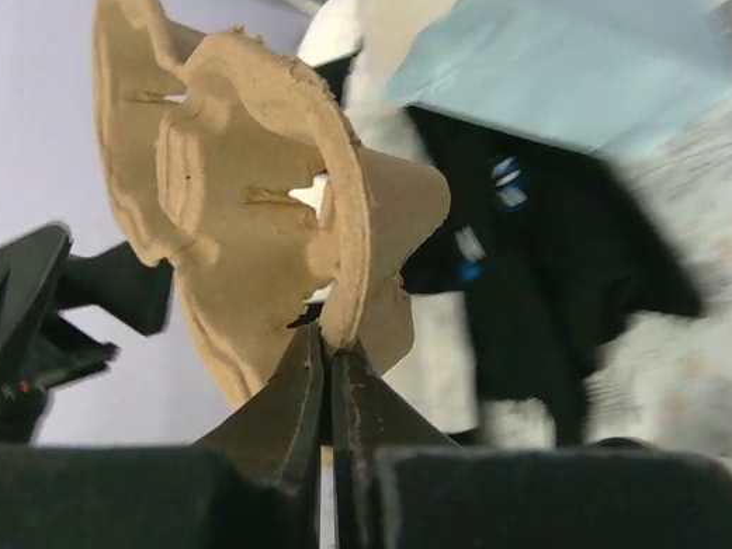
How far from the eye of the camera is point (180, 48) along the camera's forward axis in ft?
0.590

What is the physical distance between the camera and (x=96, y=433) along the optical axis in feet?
2.651

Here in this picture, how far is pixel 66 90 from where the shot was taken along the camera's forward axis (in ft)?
2.566

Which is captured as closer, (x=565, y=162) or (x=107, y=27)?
(x=107, y=27)

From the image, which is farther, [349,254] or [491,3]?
[491,3]

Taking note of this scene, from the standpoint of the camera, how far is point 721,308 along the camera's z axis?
0.477 metres

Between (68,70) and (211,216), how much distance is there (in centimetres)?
73.5

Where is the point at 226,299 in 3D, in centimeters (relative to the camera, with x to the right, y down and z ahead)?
(-4.5, 0.8, 19.2)

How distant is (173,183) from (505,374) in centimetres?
49.6

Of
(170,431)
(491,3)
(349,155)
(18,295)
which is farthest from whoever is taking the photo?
(170,431)

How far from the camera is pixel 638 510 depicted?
0.032 m

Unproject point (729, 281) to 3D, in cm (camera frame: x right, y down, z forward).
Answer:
(27.5, 0.5, 47.3)

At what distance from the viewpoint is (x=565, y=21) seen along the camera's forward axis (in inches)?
15.33

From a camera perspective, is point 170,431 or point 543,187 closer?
point 543,187

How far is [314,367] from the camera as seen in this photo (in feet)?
0.371

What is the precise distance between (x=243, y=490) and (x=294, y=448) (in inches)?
1.51

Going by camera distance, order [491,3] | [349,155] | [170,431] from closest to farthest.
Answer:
[349,155], [491,3], [170,431]

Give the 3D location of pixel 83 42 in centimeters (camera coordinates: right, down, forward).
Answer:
(-38.2, -31.3, 79.2)

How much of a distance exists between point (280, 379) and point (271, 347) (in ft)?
0.227

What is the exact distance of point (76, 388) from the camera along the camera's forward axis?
79.6 cm

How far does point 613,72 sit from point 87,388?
726mm

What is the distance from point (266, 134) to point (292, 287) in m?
0.048

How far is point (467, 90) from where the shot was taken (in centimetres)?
43.9
